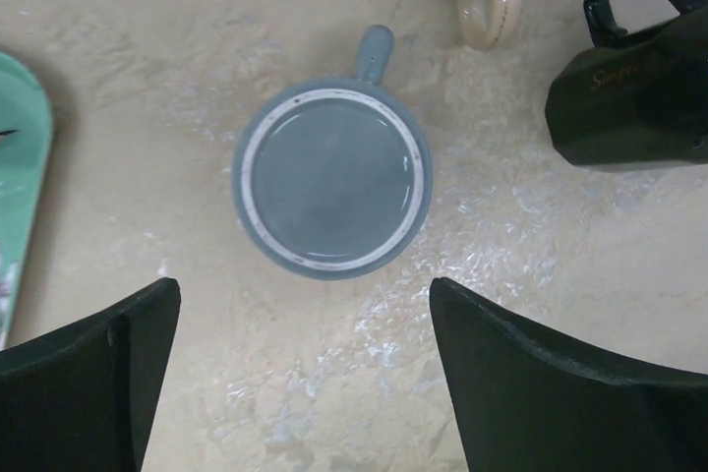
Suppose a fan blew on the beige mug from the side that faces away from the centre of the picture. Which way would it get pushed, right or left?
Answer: left
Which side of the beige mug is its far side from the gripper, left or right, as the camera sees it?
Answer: right
